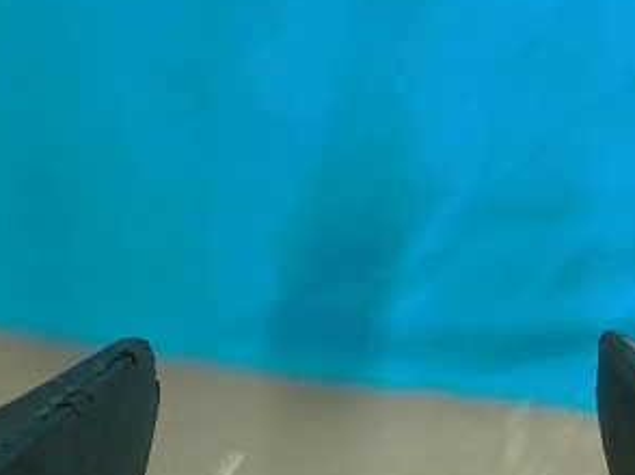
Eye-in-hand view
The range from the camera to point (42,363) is 21.7 centimeters.
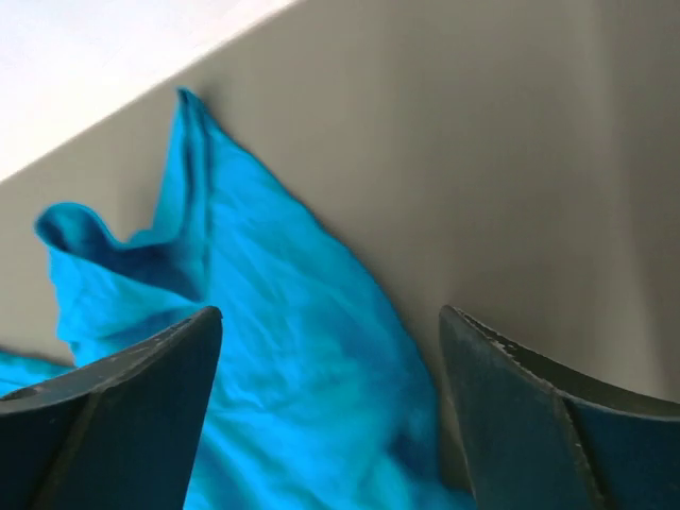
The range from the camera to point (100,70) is 21.7 centimeters.
